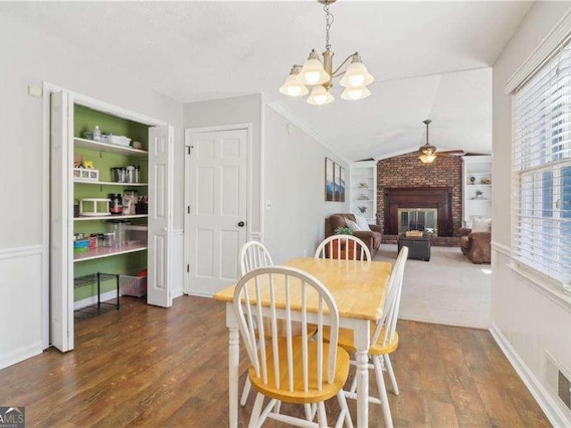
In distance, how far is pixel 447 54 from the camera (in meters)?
2.78

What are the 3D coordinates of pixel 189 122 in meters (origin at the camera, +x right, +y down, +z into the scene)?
(-1.20, -1.15, 4.08)

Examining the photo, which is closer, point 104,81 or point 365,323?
point 365,323

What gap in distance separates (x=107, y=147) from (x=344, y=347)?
3.06m

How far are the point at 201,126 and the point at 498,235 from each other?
3.34m

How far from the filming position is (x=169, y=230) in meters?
3.53

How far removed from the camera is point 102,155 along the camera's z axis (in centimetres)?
368

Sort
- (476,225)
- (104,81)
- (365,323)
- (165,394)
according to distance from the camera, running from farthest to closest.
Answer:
(476,225)
(104,81)
(165,394)
(365,323)

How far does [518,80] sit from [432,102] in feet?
8.85

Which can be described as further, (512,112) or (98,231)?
(98,231)

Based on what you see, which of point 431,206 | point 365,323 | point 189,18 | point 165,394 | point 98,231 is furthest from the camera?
point 431,206

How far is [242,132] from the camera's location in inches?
151

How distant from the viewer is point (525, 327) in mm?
2158

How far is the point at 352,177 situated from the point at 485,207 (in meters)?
3.57

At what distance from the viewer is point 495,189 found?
2859 millimetres

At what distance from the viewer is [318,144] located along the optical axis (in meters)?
6.25

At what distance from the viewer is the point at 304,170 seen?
5425 mm

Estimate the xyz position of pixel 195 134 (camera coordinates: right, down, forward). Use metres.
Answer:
(-1.12, -0.99, 4.04)

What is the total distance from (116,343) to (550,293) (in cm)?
301

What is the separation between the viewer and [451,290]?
427 cm

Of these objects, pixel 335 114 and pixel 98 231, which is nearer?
pixel 98 231

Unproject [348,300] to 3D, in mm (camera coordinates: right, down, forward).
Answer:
(292, 404, 1520)

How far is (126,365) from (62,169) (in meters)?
1.53
